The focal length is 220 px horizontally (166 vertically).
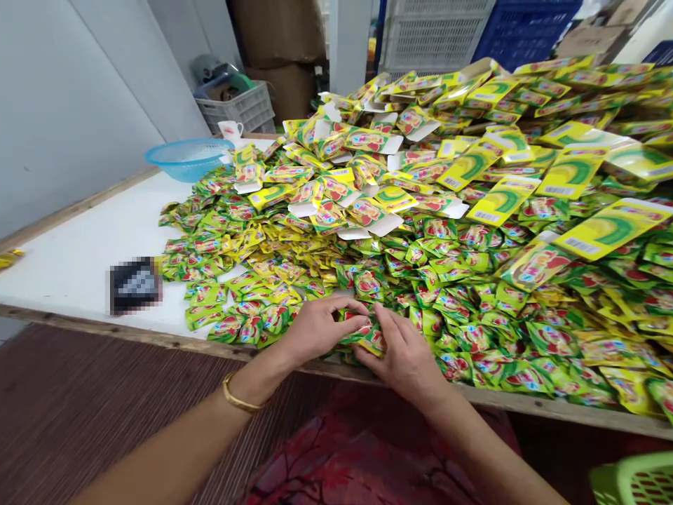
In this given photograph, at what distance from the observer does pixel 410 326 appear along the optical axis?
278 mm

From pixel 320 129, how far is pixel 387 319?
0.53 metres

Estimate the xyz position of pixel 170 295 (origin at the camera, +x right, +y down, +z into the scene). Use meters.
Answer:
(-0.315, 0.108, 0.409)

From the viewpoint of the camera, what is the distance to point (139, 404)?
2.601 feet

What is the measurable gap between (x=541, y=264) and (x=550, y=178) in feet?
0.64

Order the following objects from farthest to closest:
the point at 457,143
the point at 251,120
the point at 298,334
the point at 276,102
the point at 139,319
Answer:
the point at 276,102 → the point at 251,120 → the point at 457,143 → the point at 139,319 → the point at 298,334

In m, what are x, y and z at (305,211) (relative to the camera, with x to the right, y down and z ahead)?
(-0.057, -0.101, 0.406)

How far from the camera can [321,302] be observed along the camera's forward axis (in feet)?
0.86

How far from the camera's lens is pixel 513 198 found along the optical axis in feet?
1.24

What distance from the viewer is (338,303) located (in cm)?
27.0

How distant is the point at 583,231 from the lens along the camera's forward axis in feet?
1.07

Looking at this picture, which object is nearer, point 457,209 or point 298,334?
point 298,334

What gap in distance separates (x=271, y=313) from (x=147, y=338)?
7.44 inches

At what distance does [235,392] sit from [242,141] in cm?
127.7

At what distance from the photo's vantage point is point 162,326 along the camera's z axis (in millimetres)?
368

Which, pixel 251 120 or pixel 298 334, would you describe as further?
pixel 251 120

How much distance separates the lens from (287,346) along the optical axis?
0.756 feet

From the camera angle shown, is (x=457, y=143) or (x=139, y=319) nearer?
(x=139, y=319)

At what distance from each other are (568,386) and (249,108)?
83.96 inches

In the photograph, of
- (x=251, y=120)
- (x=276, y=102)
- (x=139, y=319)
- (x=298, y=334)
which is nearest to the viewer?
(x=298, y=334)

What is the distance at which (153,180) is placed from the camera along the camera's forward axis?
0.74 meters

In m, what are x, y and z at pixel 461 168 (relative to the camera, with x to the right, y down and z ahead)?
(0.235, -0.209, 0.424)

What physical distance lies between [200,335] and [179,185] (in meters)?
0.70
